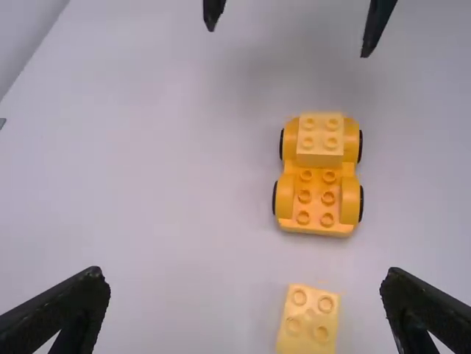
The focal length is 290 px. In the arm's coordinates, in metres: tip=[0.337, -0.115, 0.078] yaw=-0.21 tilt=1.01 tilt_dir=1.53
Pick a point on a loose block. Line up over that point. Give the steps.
Loose block: pixel (309, 320)
Going straight down, the gripper lands at: (284, 312)
Gap right in the picture ≈ 0.014 m
Gap up in the picture ≈ -0.005 m
Picture right, in the arm's axes = (cos(yaw), sin(yaw)) = (cos(-0.21), sin(-0.21)) = (0.978, -0.208)
Picture up, in the arm's axes = (-sin(yaw), cos(yaw)) = (0.208, 0.978)
Move = gap right * picture right + gap up * picture up = 0.014 * (0.978, -0.208) + (-0.005) * (0.208, 0.978) = (0.013, -0.008) m
New position = tip + move = (0.337, -0.115) + (0.013, -0.008) = (0.350, -0.123) m
Distance to move = sqrt(0.013^2 + (-0.008)^2) = 0.015 m
Already lined up (within 0.02 m)? 0.015 < 0.02, so yes
